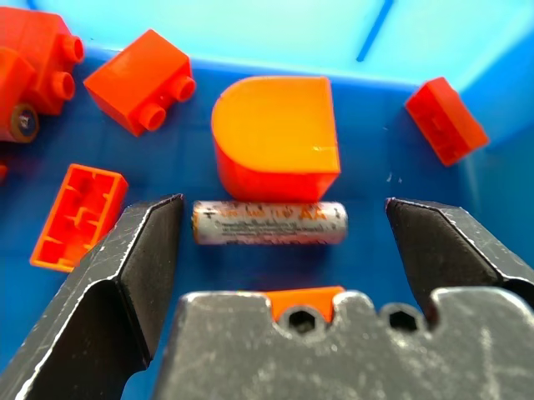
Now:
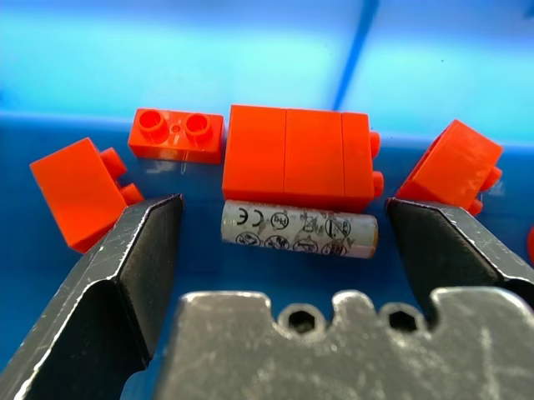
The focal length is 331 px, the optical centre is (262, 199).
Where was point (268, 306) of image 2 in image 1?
on the gripper
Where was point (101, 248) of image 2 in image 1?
on the gripper
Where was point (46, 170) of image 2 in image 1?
out of view
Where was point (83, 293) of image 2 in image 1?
on the gripper
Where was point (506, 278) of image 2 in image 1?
on the gripper
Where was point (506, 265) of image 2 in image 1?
on the gripper
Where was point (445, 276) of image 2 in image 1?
on the gripper
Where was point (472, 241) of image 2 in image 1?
on the gripper
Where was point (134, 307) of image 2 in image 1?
on the gripper
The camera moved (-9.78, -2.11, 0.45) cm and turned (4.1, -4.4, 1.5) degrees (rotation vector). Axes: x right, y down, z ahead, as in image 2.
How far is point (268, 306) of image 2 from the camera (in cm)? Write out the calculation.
Same point in image 1: it moves with the camera, so can't triangulate
Estimated depth ≈ 5.5 cm
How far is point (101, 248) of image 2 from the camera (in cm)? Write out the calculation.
Same point in image 1: it moves with the camera, so can't triangulate
Estimated depth ≈ 6.5 cm
